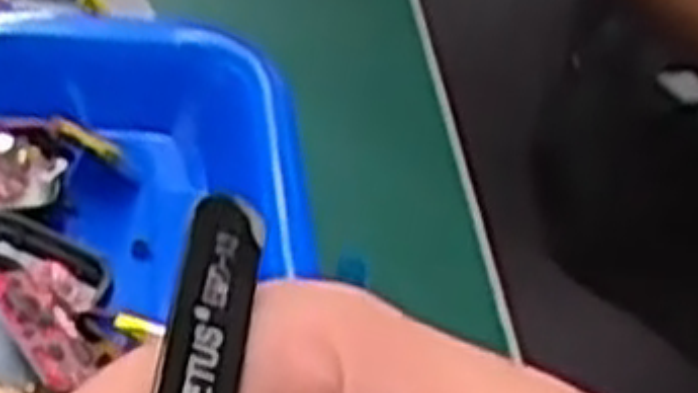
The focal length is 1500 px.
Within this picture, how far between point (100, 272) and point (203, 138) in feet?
0.23

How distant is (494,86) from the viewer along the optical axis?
0.78 m

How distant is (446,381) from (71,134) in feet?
0.68

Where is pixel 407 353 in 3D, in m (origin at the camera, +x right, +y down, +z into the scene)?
(0.007, 0.019, 0.186)

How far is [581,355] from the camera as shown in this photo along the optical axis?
0.67m

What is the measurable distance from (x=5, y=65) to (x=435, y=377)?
0.789 feet

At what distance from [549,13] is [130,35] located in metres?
0.42

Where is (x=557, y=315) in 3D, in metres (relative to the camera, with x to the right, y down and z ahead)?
(0.093, 0.053, 0.676)

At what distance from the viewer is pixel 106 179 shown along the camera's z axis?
373 mm

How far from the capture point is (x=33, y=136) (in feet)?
1.22

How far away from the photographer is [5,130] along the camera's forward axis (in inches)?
14.66

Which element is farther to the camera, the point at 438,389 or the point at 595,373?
the point at 595,373

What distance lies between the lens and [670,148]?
2.229ft

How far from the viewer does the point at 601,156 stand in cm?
70.1

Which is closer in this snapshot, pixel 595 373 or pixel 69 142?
pixel 69 142

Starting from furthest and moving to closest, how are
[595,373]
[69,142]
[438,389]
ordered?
[595,373] > [69,142] > [438,389]

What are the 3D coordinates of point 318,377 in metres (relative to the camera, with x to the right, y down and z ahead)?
(-0.004, 0.021, 0.177)

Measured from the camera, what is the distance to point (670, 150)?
0.68 m

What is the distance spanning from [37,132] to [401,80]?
0.13 m

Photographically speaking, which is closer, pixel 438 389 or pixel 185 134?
pixel 438 389

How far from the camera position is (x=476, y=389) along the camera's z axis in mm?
186

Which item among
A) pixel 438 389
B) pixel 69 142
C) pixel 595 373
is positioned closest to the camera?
pixel 438 389

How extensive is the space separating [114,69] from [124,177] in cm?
3.5
